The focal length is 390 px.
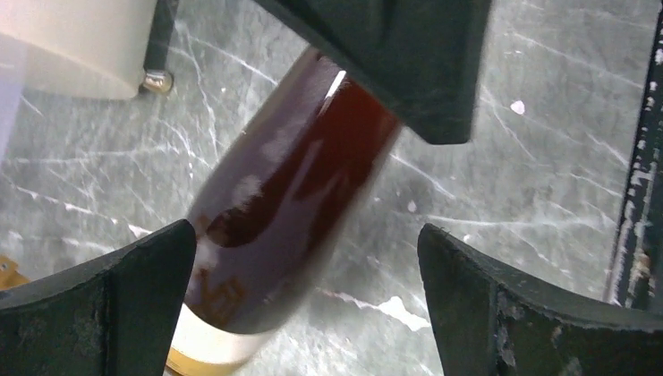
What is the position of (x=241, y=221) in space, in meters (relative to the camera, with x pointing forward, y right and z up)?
(0.138, -0.033, -0.012)

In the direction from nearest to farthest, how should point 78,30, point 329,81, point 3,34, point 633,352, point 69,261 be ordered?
point 633,352
point 329,81
point 3,34
point 78,30
point 69,261

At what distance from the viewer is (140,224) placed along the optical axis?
412mm

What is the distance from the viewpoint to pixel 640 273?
0.810 feet

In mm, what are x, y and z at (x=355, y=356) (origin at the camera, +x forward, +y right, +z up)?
(307, 19, -134)

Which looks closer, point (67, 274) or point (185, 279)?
point (67, 274)

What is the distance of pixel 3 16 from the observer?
24.9cm

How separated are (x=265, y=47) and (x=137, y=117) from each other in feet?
0.581

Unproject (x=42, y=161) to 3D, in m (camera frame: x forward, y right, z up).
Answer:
(0.492, -0.380, 0.035)

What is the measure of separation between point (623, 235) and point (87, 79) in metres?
0.444

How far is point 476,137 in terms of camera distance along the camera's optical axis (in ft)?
0.967

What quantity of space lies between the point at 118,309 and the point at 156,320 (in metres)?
0.024

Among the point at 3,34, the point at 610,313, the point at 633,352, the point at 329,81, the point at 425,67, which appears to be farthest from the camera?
the point at 3,34

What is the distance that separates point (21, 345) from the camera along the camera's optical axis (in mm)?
60

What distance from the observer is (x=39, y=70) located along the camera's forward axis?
339mm

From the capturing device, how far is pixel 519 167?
0.281 metres

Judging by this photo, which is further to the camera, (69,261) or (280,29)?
(69,261)

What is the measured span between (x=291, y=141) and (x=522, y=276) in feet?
0.251

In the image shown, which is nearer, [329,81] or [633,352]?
[633,352]

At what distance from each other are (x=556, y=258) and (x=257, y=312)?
0.711 feet

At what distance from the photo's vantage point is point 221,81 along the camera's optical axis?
395 millimetres

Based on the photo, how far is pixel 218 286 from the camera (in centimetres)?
14.3

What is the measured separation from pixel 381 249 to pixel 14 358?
0.878ft
